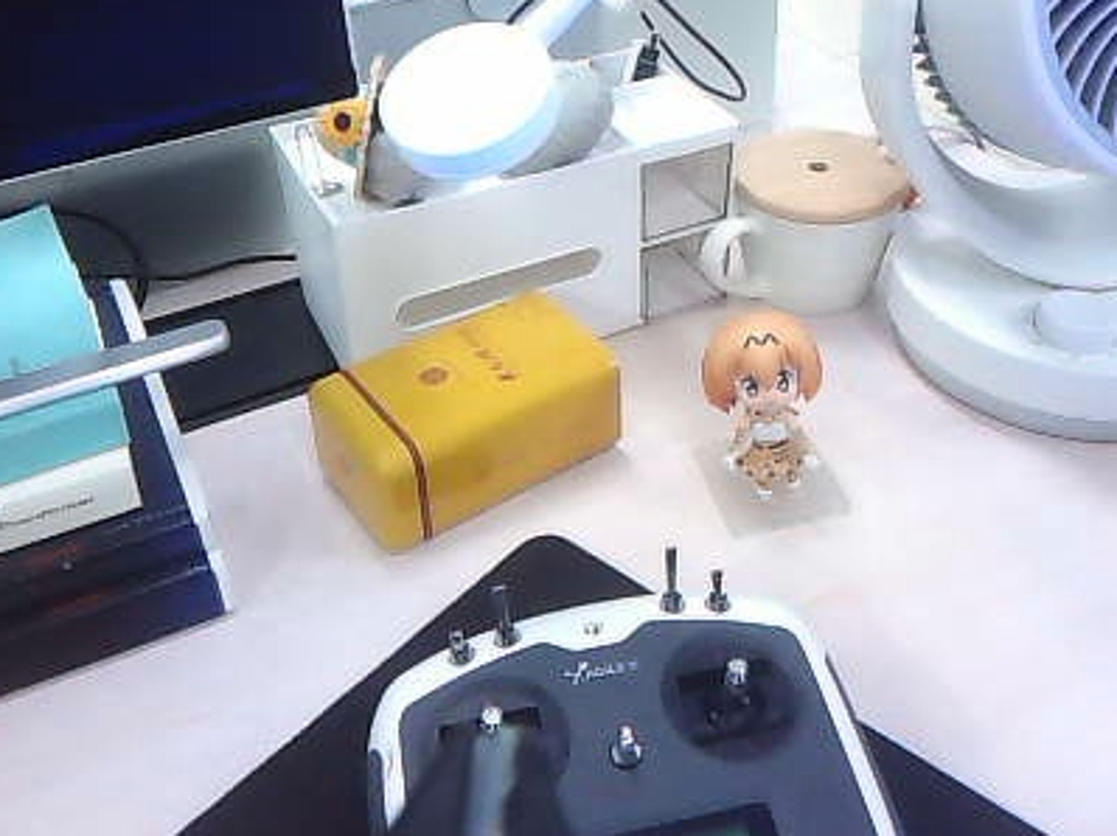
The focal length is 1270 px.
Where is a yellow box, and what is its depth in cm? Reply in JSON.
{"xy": [464, 416], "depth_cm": 59.9}
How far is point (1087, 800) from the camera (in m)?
0.494
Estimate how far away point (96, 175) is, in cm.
72.8
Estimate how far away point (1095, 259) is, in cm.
68.5
